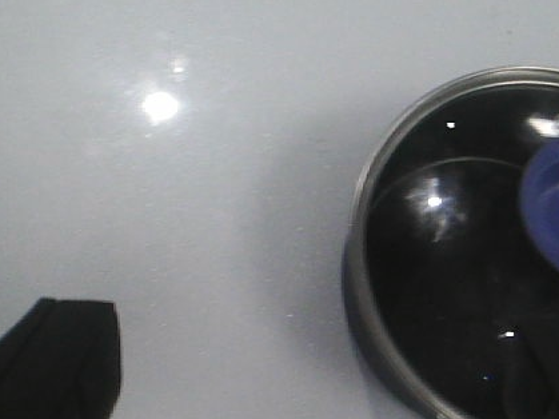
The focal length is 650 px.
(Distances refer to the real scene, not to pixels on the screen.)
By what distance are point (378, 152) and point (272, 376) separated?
13.4 cm

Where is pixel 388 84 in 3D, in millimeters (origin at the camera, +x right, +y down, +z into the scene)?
(68, -77, 402)

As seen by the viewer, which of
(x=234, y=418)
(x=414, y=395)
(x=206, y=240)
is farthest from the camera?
(x=206, y=240)

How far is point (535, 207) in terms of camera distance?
23.4 centimetres

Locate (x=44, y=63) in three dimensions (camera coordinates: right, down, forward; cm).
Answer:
(-14.0, -8.8, 40.2)

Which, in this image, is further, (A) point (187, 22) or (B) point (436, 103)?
(A) point (187, 22)

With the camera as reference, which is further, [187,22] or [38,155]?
[187,22]

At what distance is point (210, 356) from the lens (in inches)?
13.64

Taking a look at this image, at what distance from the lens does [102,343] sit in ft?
0.317

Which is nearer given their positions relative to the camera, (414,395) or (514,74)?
(414,395)

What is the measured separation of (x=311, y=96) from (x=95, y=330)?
31.8 cm

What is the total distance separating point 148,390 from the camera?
13.41 inches

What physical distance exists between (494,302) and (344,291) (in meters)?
0.082

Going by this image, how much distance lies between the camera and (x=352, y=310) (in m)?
0.334

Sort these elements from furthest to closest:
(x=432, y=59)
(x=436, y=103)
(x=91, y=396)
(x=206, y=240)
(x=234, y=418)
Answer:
(x=432, y=59)
(x=206, y=240)
(x=234, y=418)
(x=436, y=103)
(x=91, y=396)

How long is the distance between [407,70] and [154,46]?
158 mm

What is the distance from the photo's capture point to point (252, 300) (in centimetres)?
35.7

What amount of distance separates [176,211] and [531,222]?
0.672ft

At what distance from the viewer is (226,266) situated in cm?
36.3

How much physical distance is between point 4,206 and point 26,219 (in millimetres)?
14

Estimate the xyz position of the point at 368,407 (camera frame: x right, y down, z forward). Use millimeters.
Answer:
(46, 103, 340)

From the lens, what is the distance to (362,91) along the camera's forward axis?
0.400 m

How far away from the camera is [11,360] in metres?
0.089
